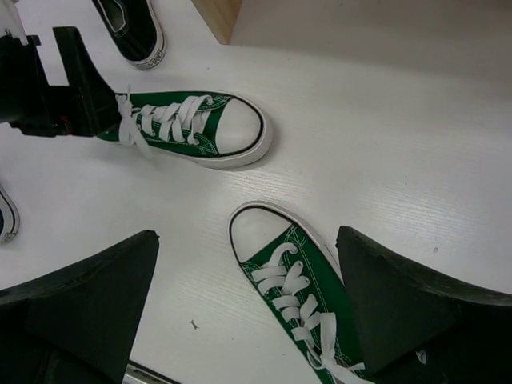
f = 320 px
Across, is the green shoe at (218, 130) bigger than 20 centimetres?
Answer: No.
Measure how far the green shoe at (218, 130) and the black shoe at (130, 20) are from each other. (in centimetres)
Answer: 19.1 centimetres.
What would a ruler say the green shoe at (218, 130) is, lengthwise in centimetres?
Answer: 17.4 centimetres.
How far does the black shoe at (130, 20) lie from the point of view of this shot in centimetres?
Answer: 39.7 centimetres.
